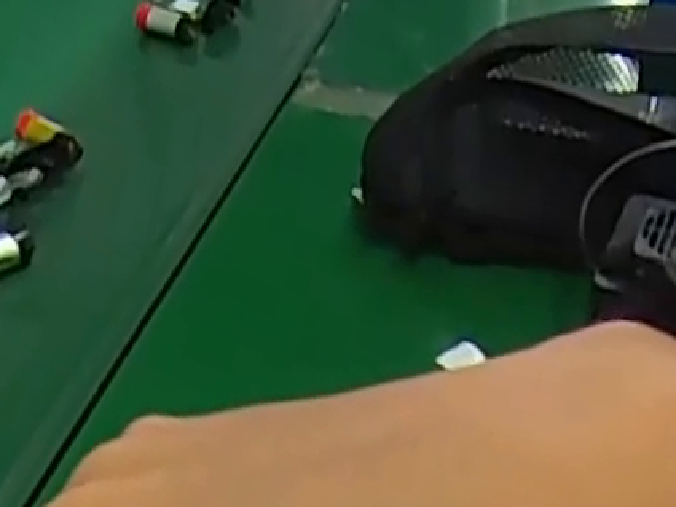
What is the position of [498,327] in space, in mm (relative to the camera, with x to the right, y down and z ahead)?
(78, 36, 561)

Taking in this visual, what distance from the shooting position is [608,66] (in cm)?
53.9

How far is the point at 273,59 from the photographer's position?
28.46 inches

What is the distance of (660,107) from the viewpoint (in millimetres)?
544

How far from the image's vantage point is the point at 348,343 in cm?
59.0

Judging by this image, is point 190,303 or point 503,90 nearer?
point 503,90

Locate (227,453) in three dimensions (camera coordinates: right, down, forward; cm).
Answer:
(-1.5, 2.8, 16.1)

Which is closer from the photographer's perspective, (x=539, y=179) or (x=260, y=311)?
(x=539, y=179)

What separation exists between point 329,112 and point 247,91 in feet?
0.365

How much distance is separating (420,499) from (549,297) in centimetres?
39.4

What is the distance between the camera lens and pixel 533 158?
1.717 ft

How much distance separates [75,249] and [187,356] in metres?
0.098

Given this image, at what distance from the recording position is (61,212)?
1.828ft

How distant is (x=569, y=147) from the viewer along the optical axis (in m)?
0.520

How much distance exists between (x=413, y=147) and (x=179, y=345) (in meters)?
0.181

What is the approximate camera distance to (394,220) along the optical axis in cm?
51.7

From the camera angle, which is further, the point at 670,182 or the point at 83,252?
the point at 83,252

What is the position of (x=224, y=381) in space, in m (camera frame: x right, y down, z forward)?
(-0.060, 0.068, 0.623)

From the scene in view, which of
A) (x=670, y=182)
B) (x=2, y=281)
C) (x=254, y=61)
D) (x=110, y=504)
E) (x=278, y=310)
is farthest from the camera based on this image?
(x=254, y=61)

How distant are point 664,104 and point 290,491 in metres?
0.434

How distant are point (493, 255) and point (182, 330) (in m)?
0.181

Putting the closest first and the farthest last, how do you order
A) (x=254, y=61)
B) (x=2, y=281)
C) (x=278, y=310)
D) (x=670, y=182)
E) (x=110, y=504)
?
(x=110, y=504) → (x=670, y=182) → (x=2, y=281) → (x=278, y=310) → (x=254, y=61)

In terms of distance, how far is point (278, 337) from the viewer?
59.2 cm
